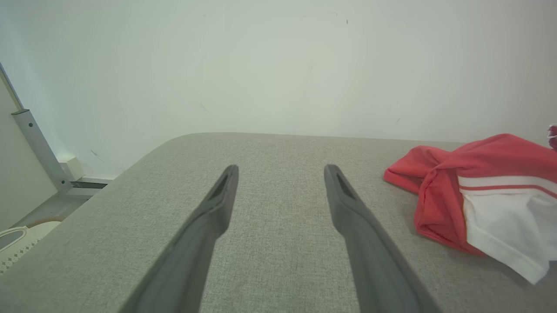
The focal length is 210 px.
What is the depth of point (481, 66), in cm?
51.9
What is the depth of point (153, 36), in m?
0.552
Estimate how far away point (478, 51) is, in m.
0.506
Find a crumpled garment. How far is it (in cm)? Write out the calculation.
Position in the image: (479, 173)
Edges: (456, 249), (507, 134)
Size in the image = √((507 − 456)² + (249 − 134)²) = 126 px
Physical size ≈ 12.6 cm
Depth = focal length × physical size ÷ size in the image = 210 × 12.6 ÷ 126 = 21.0 cm
